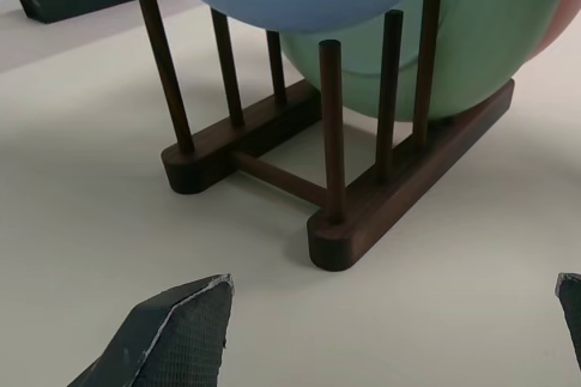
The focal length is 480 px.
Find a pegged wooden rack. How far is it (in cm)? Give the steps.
Location: (357, 212)
Edge pixels: (326, 41), (327, 270)
Size in the image = √((327 − 326)² + (270 − 41)²) = 229 px
True size ≈ 9.7 cm
Distance = focal length × true size / size in the image = 480 × 9.7 / 229 = 20.3 cm
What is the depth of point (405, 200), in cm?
24.9
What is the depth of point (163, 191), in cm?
26.6
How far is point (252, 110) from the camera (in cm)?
30.7
